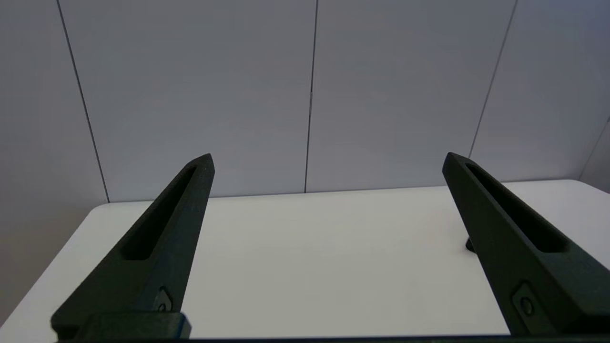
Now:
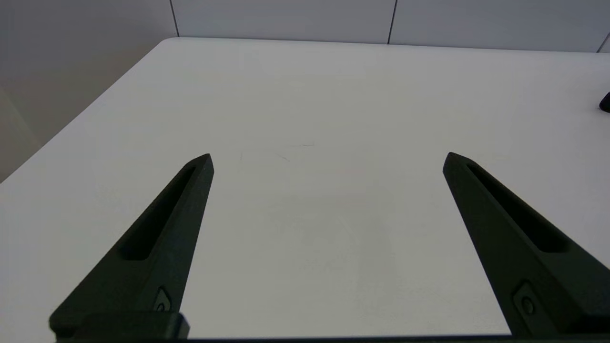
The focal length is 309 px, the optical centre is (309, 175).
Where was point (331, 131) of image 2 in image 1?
[261, 311]
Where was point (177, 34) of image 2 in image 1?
[108, 200]
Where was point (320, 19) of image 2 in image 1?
[245, 177]
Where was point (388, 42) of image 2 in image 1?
[304, 191]
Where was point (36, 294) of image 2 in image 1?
out of view
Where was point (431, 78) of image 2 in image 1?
[342, 229]
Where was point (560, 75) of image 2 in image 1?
[438, 211]
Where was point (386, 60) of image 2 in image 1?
[304, 211]
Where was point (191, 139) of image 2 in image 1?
out of view
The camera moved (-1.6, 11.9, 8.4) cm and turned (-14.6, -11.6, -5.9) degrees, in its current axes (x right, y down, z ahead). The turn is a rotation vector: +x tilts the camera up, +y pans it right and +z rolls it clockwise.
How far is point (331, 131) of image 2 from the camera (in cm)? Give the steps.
Match in image 1: (261, 311)
Lens distortion: small
With the camera's turn undone = (261, 311) rotated by (14.6, 11.6, 5.9) degrees = (317, 222)
Parallax in y = 222 - 131 = 91 px
Pixels from centre = 222 - 175 = 47 px
Depth = (focal length × move down - pixels from centre × move ahead) / parallax = (309 × 11.9 - 47 × 8.4) / 91 = (3677.1 - 394.8) / 91 = 3282.3 / 91 = 36.1 cm
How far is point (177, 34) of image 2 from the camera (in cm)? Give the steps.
Match in image 1: (108, 200)
Lens distortion: small
With the camera's turn undone = (108, 200) rotated by (14.6, 11.6, 5.9) degrees = (187, 106)
Parallax in y = 106 - 34 = 72 px
Pixels from centre = 106 - 175 = -69 px
Depth = (focal length × move down - pixels from centre × move ahead) / parallax = (309 × 11.9 - (-69) × 8.4) / 72 = (3677.1 - (-579.6)) / 72 = 4256.7 / 72 = 59.1 cm
